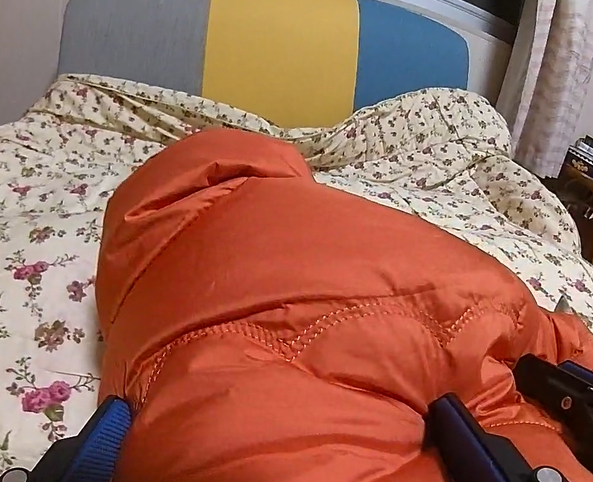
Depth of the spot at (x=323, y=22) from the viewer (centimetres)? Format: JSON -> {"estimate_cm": 86.3}
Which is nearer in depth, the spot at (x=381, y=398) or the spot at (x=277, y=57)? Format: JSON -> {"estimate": "spot at (x=381, y=398)"}
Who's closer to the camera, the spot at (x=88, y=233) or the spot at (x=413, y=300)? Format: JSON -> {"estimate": "spot at (x=413, y=300)"}
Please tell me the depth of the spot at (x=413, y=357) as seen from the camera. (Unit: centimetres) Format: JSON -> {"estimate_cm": 10.0}
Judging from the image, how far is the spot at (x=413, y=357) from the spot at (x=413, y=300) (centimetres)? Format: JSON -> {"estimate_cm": 1.8}
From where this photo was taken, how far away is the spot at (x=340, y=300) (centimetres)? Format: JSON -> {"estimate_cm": 10.4}
